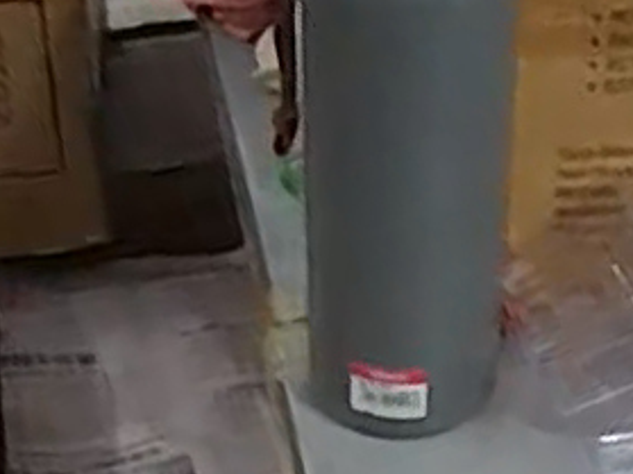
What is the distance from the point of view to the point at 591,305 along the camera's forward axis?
23.32 inches

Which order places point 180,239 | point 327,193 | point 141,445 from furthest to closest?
point 180,239
point 141,445
point 327,193

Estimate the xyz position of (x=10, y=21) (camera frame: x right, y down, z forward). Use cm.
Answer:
(-23.6, -16.8, 112.9)

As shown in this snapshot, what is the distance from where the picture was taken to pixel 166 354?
1282 mm

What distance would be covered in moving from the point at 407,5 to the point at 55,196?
2.476 feet

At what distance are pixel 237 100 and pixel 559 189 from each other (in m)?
0.28

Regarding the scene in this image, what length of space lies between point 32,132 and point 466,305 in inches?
26.48

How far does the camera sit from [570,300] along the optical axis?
599 mm

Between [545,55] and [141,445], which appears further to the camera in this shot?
[141,445]

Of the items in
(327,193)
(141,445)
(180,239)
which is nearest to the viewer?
(327,193)

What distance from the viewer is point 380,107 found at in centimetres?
54.3

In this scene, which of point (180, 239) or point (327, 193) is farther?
point (180, 239)

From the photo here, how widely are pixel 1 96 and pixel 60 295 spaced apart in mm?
226

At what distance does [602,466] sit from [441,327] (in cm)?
9.1

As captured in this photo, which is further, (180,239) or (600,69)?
(180,239)

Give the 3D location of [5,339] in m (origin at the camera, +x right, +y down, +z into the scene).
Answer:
(-0.267, 0.089, 1.253)

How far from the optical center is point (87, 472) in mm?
1126

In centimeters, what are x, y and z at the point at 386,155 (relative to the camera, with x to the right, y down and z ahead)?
(2.9, -3.3, 56.1)

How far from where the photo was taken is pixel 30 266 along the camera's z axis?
4.382ft

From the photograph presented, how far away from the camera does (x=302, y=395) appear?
0.63 metres

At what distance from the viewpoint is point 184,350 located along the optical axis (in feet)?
4.22

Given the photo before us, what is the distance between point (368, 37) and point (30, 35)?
663 millimetres

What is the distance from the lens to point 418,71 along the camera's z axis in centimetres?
52.4
